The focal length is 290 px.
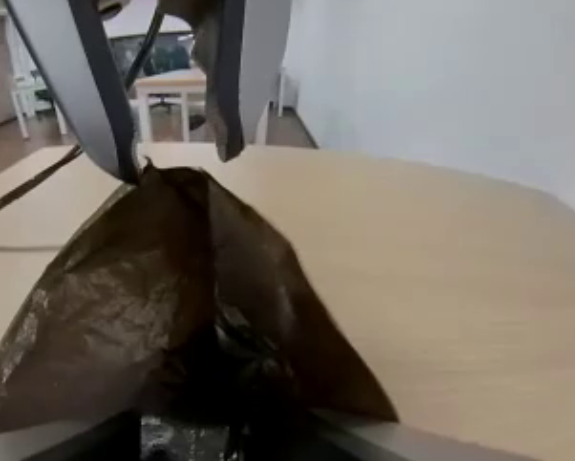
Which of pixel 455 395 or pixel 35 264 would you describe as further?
pixel 35 264

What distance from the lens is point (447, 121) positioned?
37.80 inches

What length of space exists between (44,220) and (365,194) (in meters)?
0.355

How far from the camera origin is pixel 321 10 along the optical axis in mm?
2380

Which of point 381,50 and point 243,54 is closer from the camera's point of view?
point 243,54

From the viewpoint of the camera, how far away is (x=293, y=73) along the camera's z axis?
11.946 feet

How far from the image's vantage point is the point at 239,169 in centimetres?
36.3

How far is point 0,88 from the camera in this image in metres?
2.923

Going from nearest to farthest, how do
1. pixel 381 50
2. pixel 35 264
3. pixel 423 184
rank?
1. pixel 35 264
2. pixel 423 184
3. pixel 381 50

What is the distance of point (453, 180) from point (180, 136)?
2.624 metres

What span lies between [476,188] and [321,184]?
0.944ft

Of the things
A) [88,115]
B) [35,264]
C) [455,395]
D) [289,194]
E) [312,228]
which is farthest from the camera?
[289,194]

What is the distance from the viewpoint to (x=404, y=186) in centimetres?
39.7

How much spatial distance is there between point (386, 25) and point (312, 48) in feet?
5.344

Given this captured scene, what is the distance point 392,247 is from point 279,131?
10.288ft

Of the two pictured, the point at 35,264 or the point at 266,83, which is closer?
the point at 266,83

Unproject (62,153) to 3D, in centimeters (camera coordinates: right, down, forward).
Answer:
(-34.6, -13.1, 35.9)

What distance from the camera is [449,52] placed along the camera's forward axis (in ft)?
2.968

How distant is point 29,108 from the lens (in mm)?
3216

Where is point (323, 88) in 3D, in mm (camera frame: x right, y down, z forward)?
(349, -1237, 2475)

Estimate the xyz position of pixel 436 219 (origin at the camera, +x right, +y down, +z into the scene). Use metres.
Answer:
(0.172, -0.015, 0.329)

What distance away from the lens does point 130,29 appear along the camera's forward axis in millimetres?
3186

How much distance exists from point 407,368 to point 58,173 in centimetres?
43.3
